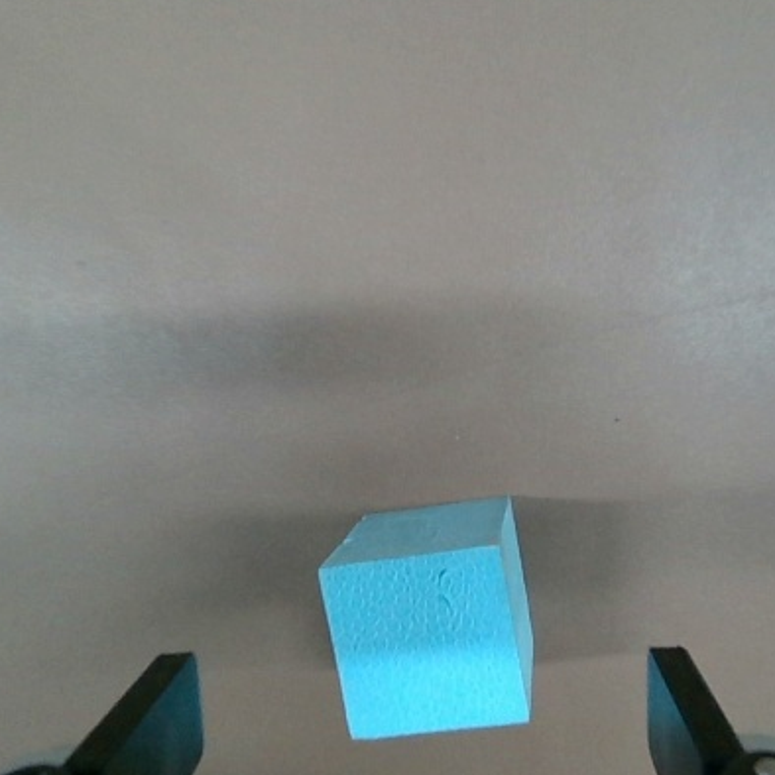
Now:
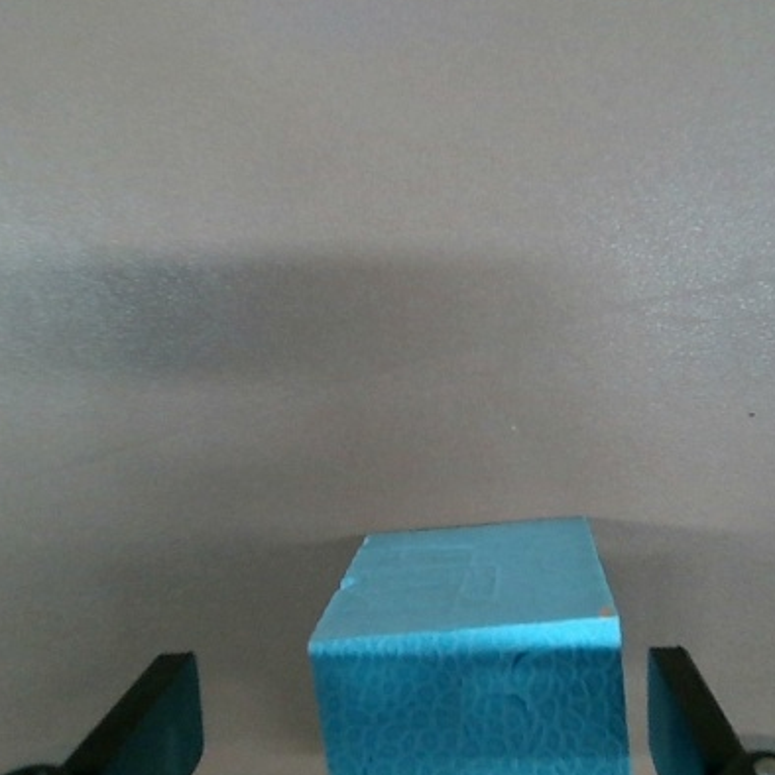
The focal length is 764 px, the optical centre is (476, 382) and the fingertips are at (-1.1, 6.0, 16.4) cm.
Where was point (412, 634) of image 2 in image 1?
[378, 561]
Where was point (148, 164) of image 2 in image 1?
[195, 253]
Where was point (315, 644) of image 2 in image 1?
[323, 569]
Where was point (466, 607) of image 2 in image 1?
[415, 547]
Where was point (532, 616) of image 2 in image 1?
[450, 547]
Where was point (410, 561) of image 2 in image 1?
[388, 527]
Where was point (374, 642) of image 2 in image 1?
[357, 566]
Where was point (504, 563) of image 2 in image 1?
[446, 523]
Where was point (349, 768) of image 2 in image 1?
[345, 644]
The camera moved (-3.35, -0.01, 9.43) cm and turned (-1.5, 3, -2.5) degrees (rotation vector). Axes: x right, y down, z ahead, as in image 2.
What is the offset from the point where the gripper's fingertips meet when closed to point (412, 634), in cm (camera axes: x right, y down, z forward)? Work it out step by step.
Match in image 1: (378, 561)
Lens distortion: small
Corrected for the turn = (378, 561) rotated by (1.5, -3, 2.5) degrees = (330, 536)
Disparity in y = 536 − 634 = -98 px
Pixels from centre = 536 − 382 = 154 px
Depth = (focal length × move down − pixels from centre × move ahead) ÷ disparity = (764 × (-0.01) − 154 × 9.43) ÷ (-98) = (-7.64 − 1452.22) ÷ (-98) = -1459.86 ÷ (-98) = 14.9 cm
Right of the camera = (x − centre x) × depth ÷ focal length = (412 − 476) × 14.9 ÷ 764 = -1.2 cm
Down from the camera = (y − centre y) × depth ÷ focal length = (634 − 382) × 14.9 ÷ 764 = 4.9 cm
Offset = (right, down, depth) − fingertips = (-1.2, 4.9, 14.9) − (-1.1, 6.0, 16.4) = (-0.1, -1.1, -1.5) cm
Between the fingers? maybe
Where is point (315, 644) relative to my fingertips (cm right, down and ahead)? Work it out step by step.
Match in image 1: (323, 569)
Lens distortion: small
Corrected for the turn = (323, 569) rotated by (1.5, -3, 2.5) degrees = (274, 542)
Disparity in y = 542 − 644 = -102 px
Pixels from centre = 542 − 382 = 160 px
Depth = (focal length × move down − pixels from centre × move ahead) ÷ disparity = (764 × (-0.01) − 160 × 9.43) ÷ (-102) = (-7.64 − 1508.8) ÷ (-102) = -1516.44 ÷ (-102) = 14.9 cm
Right of the camera = (x − centre x) × depth ÷ focal length = (315 − 476) × 14.9 ÷ 764 = -3.1 cm
Down from the camera = (y − centre y) × depth ÷ focal length = (644 − 382) × 14.9 ÷ 764 = 5.1 cm
Offset = (right, down, depth) − fingertips = (-3.1, 5.1, 14.9) − (-1.1, 6.0, 16.4) = (-2.0, -0.9, -1.5) cm
Between the fingers? maybe
